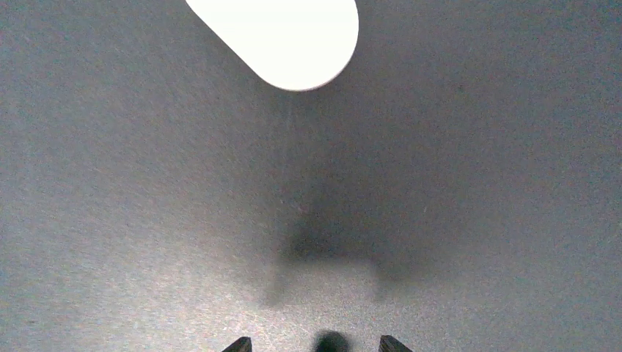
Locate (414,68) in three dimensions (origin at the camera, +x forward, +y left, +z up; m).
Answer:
(0.120, -0.040, 0.041)

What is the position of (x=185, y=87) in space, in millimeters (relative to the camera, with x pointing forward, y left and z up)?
(120, 46, 34)

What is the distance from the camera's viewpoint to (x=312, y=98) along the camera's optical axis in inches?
4.74

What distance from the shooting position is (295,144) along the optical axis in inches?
4.80

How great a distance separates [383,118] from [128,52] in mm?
99

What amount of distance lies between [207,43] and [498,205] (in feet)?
0.422

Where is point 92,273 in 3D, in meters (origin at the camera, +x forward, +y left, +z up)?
(0.126, 0.086, -0.039)

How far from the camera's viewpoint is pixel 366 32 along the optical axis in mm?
118

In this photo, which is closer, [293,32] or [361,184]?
[293,32]

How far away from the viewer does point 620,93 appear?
0.121 meters

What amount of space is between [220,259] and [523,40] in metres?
0.144

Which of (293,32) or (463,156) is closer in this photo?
(293,32)

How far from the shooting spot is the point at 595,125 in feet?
0.399

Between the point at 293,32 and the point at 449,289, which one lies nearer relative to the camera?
the point at 293,32

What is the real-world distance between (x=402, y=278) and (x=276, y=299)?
0.051 meters

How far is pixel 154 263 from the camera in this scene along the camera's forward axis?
126mm

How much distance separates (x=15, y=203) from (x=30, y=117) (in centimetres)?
3.4

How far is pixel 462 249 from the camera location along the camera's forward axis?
12.6cm

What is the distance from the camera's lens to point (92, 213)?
0.124 metres

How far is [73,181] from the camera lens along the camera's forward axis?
12.3cm
